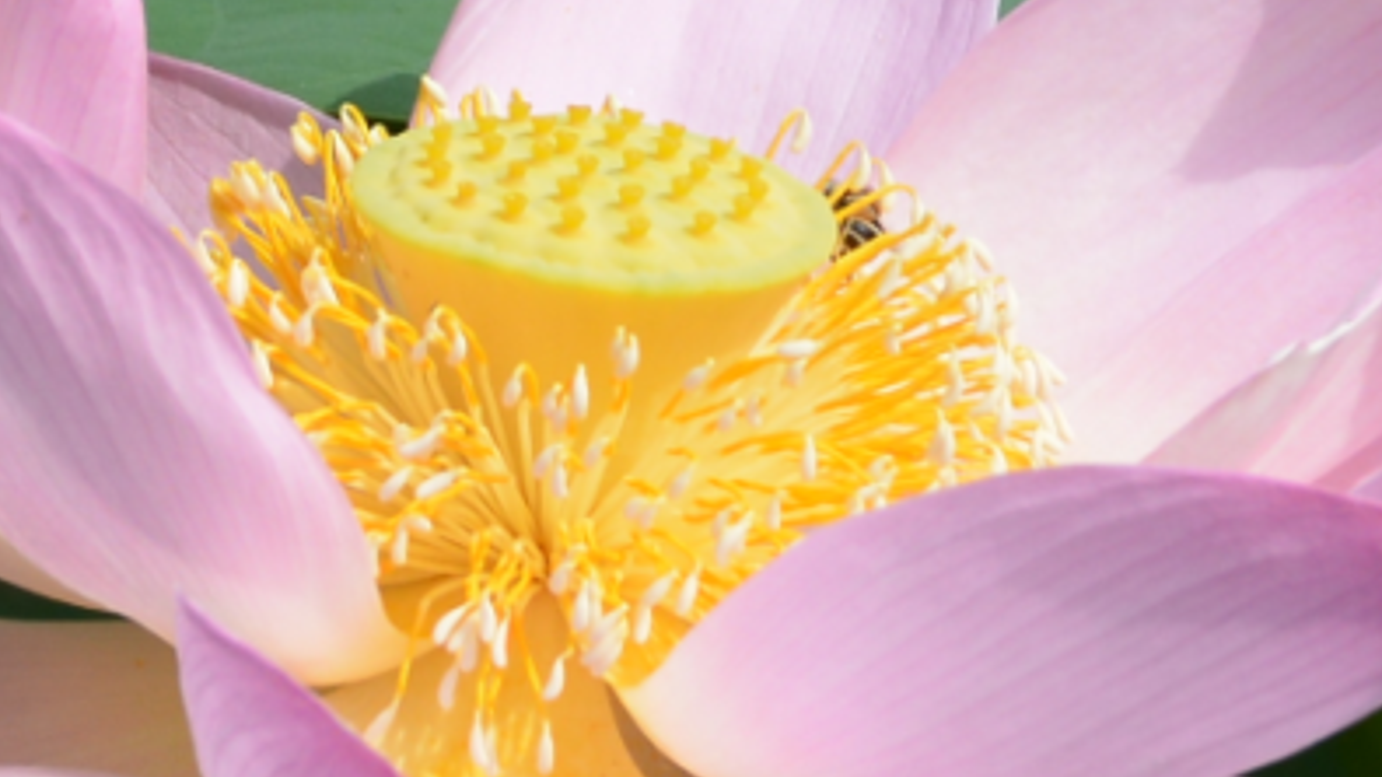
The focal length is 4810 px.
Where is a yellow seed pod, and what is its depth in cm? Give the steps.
Pixel: (589, 236)
Edges: (355, 208), (827, 260)
Span in pixels = √((827 − 355)² + (260 − 208)²) = 475 px
True span ≈ 3.4 cm
Depth = focal length × true span ÷ span in pixels = 4810 × 3.4 ÷ 475 = 34.4 cm
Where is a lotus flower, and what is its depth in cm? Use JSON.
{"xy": [582, 617], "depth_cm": 34.2}
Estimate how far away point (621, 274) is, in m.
0.34
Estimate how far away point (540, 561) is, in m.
0.35
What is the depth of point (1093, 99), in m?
0.37
